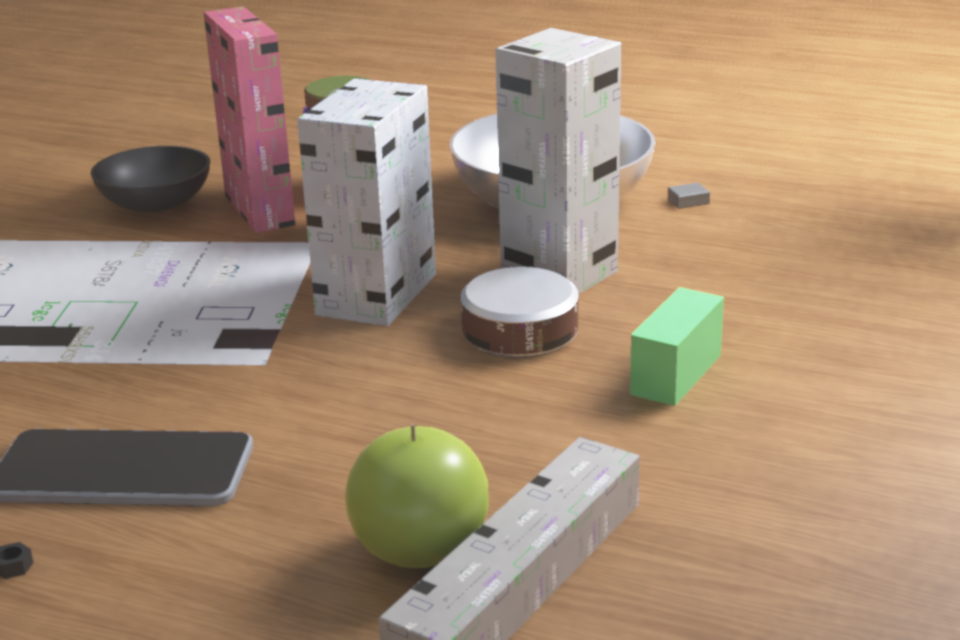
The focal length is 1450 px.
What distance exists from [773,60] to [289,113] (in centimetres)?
54.4

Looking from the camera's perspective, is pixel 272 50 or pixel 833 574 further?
pixel 272 50

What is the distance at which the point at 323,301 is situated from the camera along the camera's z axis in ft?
3.57

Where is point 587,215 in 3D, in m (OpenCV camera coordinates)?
(0.081, -0.079, 1.093)

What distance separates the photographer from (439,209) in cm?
127.2

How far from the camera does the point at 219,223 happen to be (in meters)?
1.26

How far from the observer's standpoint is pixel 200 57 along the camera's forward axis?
1.70 m

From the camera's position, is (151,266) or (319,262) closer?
(319,262)

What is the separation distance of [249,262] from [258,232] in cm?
6.0

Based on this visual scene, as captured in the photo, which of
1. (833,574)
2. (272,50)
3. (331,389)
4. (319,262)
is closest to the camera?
(833,574)

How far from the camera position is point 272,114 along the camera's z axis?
47.19 inches

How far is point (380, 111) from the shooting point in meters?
1.03

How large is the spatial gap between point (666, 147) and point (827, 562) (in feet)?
2.15

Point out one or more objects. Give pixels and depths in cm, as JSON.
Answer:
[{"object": "phone", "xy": [124, 467], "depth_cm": 90.2}, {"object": "box", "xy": [250, 117], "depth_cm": 119.2}]

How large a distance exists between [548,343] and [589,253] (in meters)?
0.12

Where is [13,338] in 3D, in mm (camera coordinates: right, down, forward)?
(-347, 14, 1078)

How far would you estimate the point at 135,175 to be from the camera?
4.363 ft

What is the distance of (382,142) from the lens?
1021 mm
